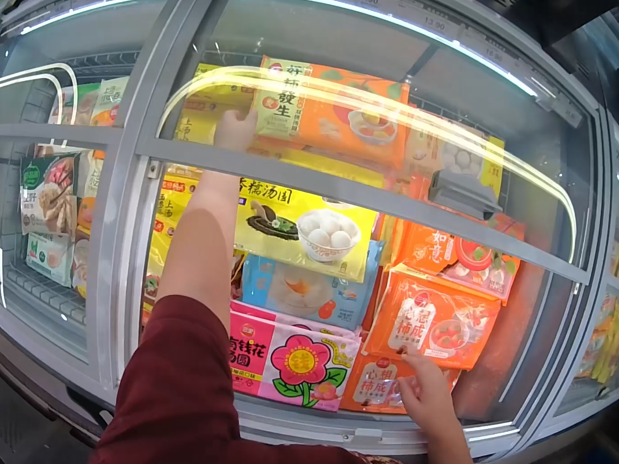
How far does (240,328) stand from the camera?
475 millimetres

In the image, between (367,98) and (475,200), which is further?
(367,98)

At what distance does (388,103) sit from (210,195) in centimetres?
34.6

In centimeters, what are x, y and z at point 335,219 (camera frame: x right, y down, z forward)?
(4.4, -2.1, 47.7)

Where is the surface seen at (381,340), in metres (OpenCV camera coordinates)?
(0.131, 0.193, 0.463)

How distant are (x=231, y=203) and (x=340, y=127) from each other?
0.794ft

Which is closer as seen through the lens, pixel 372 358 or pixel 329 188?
pixel 329 188

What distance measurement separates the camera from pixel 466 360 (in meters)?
0.465

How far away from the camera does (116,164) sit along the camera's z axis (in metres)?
0.241

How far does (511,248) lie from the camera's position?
0.876 ft

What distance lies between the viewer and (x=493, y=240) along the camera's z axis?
0.267 m

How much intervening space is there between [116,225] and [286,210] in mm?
285

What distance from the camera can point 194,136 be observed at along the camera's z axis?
536mm

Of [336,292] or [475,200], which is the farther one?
[336,292]

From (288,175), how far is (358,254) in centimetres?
25.1

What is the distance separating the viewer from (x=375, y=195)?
262 mm

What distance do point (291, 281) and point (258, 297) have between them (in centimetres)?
6.9

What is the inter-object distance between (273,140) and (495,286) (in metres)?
0.498

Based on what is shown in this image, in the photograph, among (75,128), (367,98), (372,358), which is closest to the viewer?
(75,128)

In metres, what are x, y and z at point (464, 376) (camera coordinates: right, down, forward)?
(0.356, 0.320, 0.499)

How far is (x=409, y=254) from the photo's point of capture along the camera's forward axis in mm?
449

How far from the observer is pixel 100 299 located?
249 mm

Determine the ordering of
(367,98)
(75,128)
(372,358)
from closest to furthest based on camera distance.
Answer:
(75,128) → (367,98) → (372,358)
